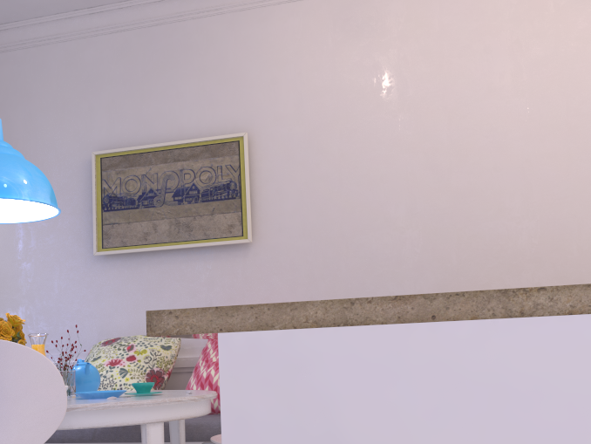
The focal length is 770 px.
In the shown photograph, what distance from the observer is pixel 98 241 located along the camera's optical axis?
450 centimetres

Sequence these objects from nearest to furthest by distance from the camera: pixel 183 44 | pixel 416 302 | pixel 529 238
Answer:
pixel 416 302
pixel 529 238
pixel 183 44

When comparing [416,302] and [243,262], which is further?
[243,262]

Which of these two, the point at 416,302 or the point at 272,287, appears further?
the point at 272,287

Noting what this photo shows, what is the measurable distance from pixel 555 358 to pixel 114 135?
12.6 ft

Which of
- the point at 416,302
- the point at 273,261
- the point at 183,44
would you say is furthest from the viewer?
the point at 183,44

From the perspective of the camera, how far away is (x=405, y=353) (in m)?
1.23

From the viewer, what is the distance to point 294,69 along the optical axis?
14.6ft

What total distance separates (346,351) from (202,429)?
2377 millimetres

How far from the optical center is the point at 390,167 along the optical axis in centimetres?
425

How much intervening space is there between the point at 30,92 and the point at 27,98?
37 millimetres

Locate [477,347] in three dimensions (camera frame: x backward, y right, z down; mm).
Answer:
(-1207, 279, 194)

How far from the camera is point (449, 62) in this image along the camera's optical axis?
427 cm

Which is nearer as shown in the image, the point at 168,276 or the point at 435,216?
the point at 435,216

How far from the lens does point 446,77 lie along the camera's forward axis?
4.26 meters

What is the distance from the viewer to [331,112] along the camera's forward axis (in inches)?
172

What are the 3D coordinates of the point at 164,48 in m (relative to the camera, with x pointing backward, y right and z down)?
(-4.67, -0.79, -1.04)

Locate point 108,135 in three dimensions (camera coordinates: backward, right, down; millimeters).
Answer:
(-4663, -1137, -525)

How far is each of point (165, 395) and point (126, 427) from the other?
0.81 metres

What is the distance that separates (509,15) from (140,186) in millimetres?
2224

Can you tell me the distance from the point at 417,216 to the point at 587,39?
123 centimetres

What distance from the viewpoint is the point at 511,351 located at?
47.1 inches

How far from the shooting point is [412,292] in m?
4.12
